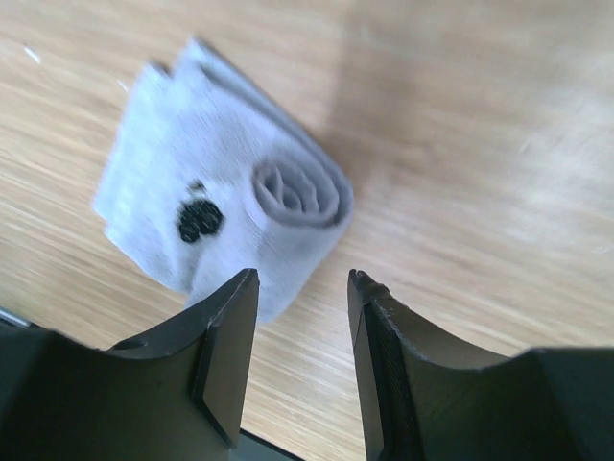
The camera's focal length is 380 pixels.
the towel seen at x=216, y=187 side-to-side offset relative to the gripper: Left 5 cm.
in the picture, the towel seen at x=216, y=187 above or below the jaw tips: Above.
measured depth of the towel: 20 cm.
